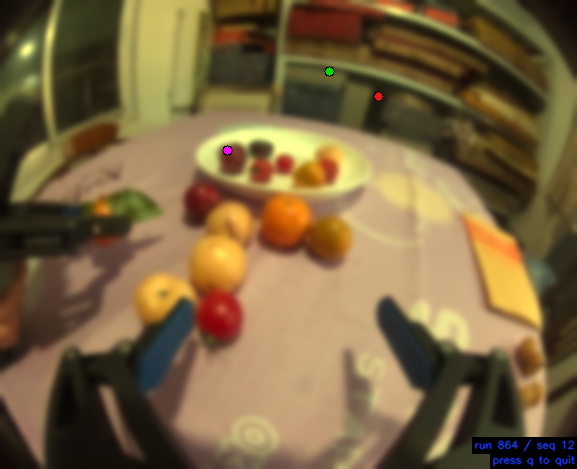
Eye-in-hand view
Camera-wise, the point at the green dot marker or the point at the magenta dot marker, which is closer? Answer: point at the magenta dot marker
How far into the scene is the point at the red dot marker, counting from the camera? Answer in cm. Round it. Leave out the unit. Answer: 114
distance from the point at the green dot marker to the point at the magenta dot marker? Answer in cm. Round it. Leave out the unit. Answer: 127
